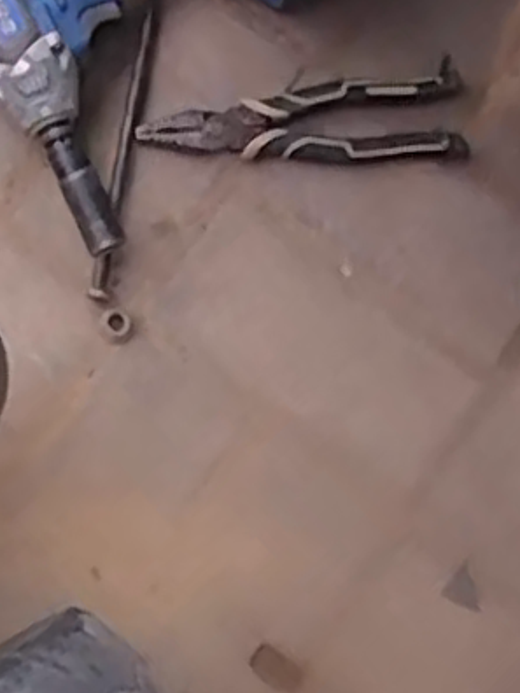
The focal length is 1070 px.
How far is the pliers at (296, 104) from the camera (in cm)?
64.9
